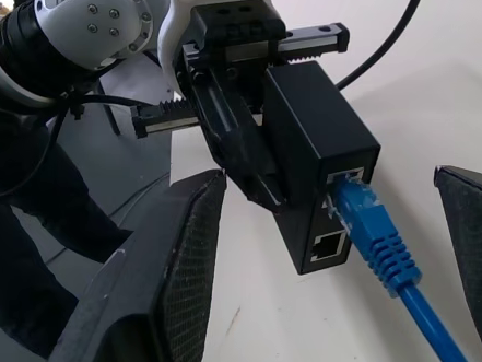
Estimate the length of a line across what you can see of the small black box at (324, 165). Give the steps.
True span ≈ 7.2 cm
Edge pixels: (311, 61), (338, 264)
Apparent span = √((338 − 311)² + (264 − 61)²) = 205 px
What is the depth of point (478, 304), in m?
0.082
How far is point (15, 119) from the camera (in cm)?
27.8
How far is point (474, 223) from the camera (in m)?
0.083
